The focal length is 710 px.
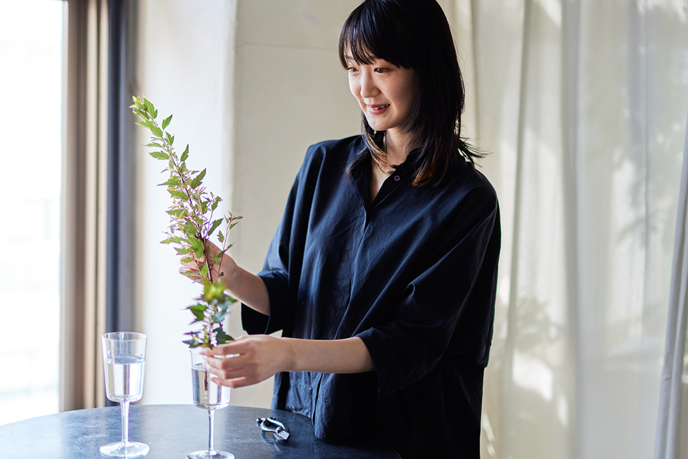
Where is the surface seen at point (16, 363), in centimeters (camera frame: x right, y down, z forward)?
(-113, 46, 239)

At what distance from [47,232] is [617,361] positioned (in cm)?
183

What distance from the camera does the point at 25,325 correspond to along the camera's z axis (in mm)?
2398

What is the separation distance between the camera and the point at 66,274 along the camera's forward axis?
2.39 meters

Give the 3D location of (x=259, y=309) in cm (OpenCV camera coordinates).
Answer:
(-17, 16, 144)

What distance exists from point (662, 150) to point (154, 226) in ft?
4.71

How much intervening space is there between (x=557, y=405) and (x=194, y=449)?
3.29 ft

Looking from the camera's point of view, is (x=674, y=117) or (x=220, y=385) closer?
(x=220, y=385)

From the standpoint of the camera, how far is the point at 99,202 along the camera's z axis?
2.37 metres

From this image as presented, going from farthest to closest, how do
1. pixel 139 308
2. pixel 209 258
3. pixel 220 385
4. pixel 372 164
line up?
pixel 139 308 > pixel 372 164 > pixel 209 258 > pixel 220 385

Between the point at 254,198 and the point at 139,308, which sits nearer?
the point at 254,198

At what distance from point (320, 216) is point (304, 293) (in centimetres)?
16

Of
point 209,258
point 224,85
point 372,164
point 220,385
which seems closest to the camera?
point 220,385

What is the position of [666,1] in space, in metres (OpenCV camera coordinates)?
(0.66, -0.47, 1.48)

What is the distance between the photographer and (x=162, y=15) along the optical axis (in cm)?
212

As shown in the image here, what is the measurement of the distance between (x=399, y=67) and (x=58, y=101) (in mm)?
1521

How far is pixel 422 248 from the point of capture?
4.16 ft

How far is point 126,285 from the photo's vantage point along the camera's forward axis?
2.34m

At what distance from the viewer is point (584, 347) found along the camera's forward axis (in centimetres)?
169

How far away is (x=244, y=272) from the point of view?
1388 mm

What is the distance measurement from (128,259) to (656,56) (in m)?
1.68

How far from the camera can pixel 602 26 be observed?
1.63 metres

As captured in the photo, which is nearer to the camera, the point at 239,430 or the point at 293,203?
the point at 239,430
